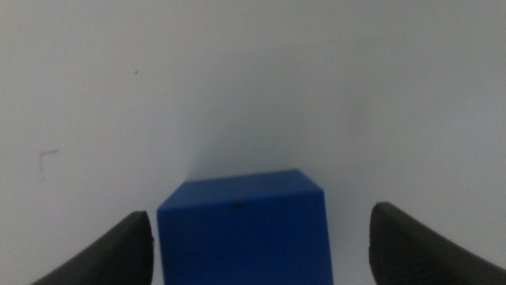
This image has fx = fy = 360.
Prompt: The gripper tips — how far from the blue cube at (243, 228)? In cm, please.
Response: 0.8 cm from the fingertips.

